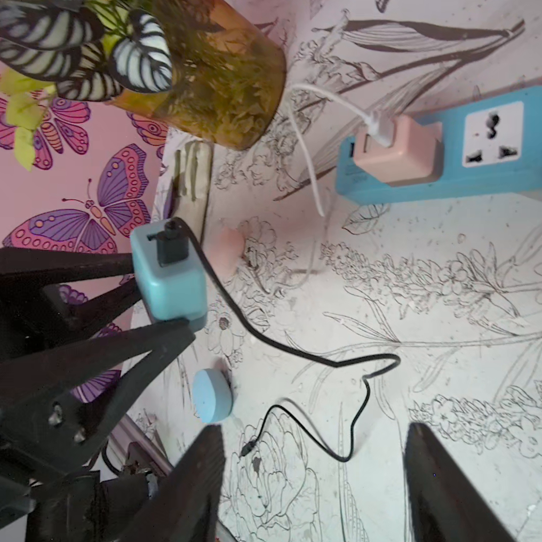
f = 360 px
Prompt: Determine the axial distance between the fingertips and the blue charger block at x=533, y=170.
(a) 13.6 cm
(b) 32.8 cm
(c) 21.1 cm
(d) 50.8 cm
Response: a

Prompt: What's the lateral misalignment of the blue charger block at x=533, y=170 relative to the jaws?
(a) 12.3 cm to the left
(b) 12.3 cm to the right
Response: b

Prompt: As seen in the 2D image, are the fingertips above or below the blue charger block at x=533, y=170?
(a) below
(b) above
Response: a

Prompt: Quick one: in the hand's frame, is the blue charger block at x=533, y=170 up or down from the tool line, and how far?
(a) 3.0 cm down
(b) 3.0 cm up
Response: b

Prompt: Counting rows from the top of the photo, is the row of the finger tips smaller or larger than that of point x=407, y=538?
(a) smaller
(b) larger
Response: a

